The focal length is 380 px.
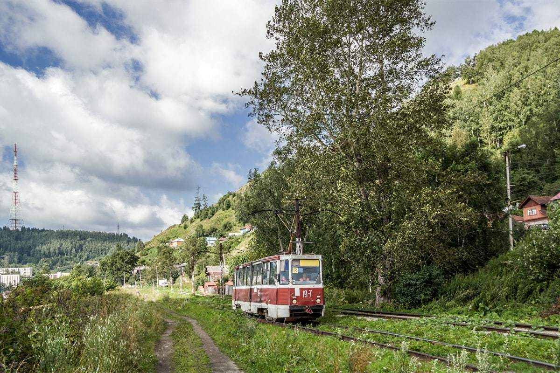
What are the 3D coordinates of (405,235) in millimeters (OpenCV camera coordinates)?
(6941, 2727, 21219)

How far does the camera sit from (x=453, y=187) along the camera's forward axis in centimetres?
2398

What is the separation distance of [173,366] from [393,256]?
599 inches

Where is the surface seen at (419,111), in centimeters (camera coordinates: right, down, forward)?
(859, -465, 2362)

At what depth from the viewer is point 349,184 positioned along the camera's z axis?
78.4ft

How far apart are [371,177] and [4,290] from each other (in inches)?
790

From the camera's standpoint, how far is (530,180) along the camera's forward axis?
61219 mm

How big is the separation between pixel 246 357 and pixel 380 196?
1509 cm

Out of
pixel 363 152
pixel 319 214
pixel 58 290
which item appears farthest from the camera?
pixel 319 214

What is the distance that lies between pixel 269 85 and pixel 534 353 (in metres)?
21.0

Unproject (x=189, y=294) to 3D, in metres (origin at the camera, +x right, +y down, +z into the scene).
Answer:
(-16.59, 19.85, 70.38)

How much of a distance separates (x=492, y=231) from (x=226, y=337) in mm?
21449

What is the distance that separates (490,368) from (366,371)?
105 inches

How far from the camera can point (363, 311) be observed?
2156 cm

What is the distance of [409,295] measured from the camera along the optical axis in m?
22.1

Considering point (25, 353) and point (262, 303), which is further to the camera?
point (262, 303)

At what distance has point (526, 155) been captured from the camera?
66438mm

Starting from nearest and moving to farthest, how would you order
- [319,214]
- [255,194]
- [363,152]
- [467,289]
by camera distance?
[467,289], [363,152], [319,214], [255,194]

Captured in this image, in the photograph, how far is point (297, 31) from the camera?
80.4ft

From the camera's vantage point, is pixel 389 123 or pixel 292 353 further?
pixel 389 123

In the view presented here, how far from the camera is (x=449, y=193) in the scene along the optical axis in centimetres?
2247

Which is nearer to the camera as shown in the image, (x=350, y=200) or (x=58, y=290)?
(x=58, y=290)

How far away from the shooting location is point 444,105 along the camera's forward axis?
24.6m
